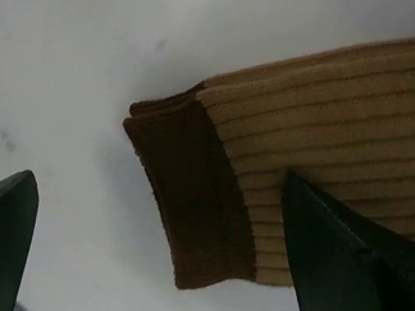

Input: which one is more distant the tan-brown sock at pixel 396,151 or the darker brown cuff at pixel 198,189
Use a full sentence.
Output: Measured from the camera, the farther of the tan-brown sock at pixel 396,151 and the darker brown cuff at pixel 198,189 is the darker brown cuff.
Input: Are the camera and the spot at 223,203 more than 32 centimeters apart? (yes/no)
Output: No.
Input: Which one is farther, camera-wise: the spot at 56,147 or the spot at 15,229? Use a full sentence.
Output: Comparing the spot at 15,229 and the spot at 56,147, the more distant object is the spot at 56,147.
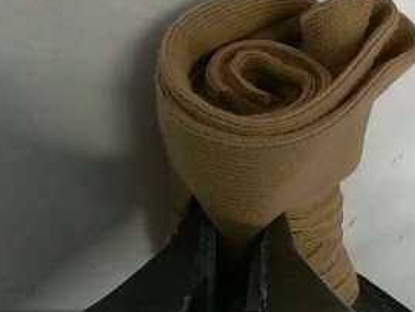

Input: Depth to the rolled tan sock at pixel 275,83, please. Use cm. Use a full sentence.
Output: By my estimate, the rolled tan sock at pixel 275,83 is 14.0 centimeters from the camera.
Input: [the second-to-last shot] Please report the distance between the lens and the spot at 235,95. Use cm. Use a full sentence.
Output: The depth of the spot at 235,95 is 14.8 centimeters.
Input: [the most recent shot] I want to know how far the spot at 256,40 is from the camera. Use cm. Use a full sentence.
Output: The distance between the camera and the spot at 256,40 comes out to 14.4 centimeters.
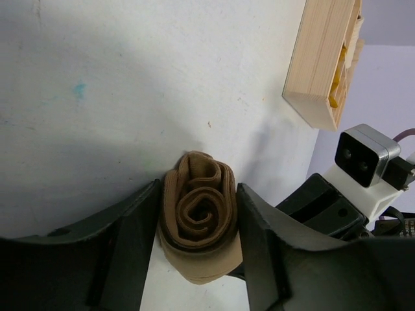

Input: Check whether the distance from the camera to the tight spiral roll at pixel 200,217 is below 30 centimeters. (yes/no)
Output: Yes.
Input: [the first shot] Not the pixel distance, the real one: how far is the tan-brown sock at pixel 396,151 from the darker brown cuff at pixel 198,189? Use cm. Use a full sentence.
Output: The distance separating the tan-brown sock at pixel 396,151 and the darker brown cuff at pixel 198,189 is roughly 6.3 centimeters.
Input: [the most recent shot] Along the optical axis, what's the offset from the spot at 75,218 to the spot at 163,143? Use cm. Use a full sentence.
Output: Along the optical axis, the spot at 163,143 is offset behind the spot at 75,218 by 3.8 centimeters.
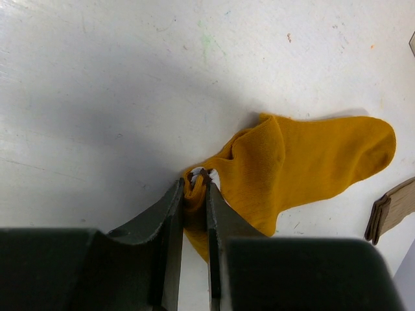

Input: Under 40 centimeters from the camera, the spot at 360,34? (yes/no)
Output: Yes.
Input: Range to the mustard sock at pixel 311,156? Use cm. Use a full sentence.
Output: The depth of the mustard sock at pixel 311,156 is 21.2 centimeters.
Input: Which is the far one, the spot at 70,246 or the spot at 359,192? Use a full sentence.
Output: Between the spot at 70,246 and the spot at 359,192, the greater distance from the camera belongs to the spot at 359,192.
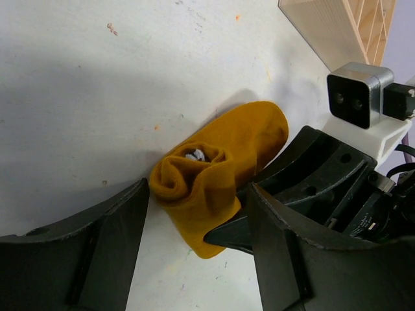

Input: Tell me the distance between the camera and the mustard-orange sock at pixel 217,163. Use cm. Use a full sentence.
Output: From the viewpoint of this photo, the mustard-orange sock at pixel 217,163 is 14.8 centimeters away.
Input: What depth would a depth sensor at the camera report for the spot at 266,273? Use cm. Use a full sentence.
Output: The estimated depth of the spot at 266,273 from the camera is 9.9 centimeters.
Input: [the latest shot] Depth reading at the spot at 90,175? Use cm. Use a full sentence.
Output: Looking through the camera, the spot at 90,175 is about 12.6 centimeters away.
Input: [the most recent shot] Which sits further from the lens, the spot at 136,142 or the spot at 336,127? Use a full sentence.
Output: Of the spot at 336,127 and the spot at 136,142, the one farther from the camera is the spot at 336,127.
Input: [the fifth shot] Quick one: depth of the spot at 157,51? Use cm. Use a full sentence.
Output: The distance between the camera and the spot at 157,51 comes out to 14.2 centimeters.
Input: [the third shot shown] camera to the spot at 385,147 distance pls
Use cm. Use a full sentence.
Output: The spot at 385,147 is at a depth of 19.6 centimeters.
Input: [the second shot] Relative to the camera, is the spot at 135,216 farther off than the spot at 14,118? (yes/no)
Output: Yes.
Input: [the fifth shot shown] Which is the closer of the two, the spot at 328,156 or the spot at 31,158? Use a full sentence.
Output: Between the spot at 328,156 and the spot at 31,158, the one closer to the camera is the spot at 31,158.
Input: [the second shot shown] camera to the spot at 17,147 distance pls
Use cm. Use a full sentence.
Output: In camera coordinates, the spot at 17,147 has a depth of 12.9 centimeters.
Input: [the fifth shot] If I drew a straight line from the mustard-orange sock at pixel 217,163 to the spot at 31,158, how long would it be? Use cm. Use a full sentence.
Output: The actual distance between the mustard-orange sock at pixel 217,163 and the spot at 31,158 is close to 9.0 centimeters.
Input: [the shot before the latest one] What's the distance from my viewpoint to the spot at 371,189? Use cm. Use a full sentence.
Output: From the lens, the spot at 371,189 is about 32.7 centimeters away.
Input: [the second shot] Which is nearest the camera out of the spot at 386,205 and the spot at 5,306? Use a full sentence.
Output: The nearer to the camera, of the spot at 386,205 and the spot at 5,306, is the spot at 5,306.
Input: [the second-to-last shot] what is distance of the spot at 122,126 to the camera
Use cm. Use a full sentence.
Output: The distance from the camera to the spot at 122,126 is 12.6 centimeters.
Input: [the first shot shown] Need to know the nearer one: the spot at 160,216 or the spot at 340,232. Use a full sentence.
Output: The nearer to the camera, of the spot at 160,216 and the spot at 340,232, is the spot at 340,232.
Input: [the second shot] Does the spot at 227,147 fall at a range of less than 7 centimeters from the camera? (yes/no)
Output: No.
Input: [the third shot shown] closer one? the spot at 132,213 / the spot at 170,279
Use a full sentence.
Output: Of the spot at 132,213 and the spot at 170,279, the lower depth value goes to the spot at 132,213.
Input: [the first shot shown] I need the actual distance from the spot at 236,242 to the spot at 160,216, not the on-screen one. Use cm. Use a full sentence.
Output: distance from the spot at 236,242 to the spot at 160,216 is roughly 2.8 centimeters
